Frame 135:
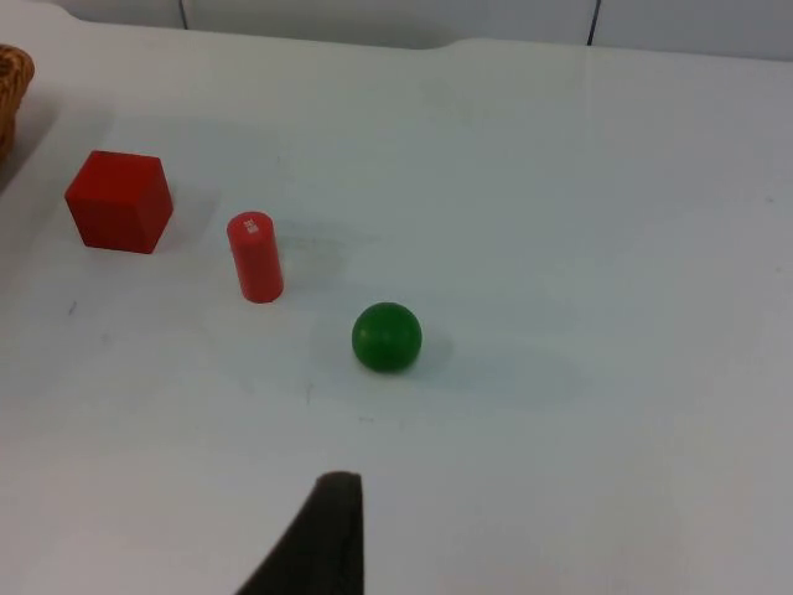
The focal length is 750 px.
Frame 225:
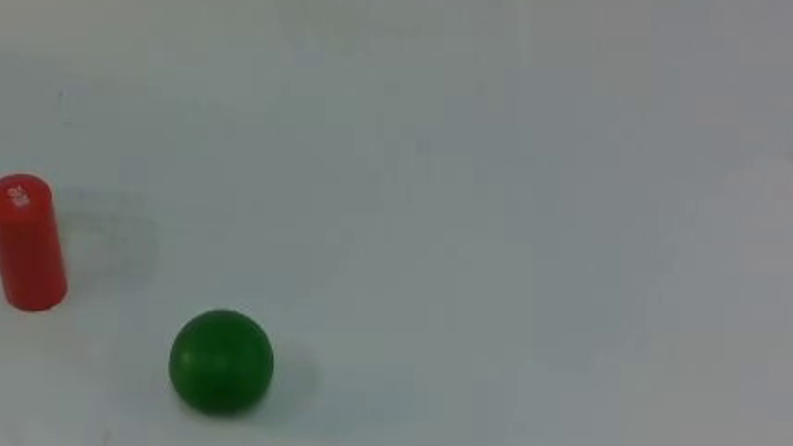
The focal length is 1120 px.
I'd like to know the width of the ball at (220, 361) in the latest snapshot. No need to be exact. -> 0.04 m.
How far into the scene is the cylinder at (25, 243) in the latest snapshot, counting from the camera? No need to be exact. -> 0.48 m.
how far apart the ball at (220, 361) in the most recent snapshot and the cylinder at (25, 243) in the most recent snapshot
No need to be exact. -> 0.10 m.
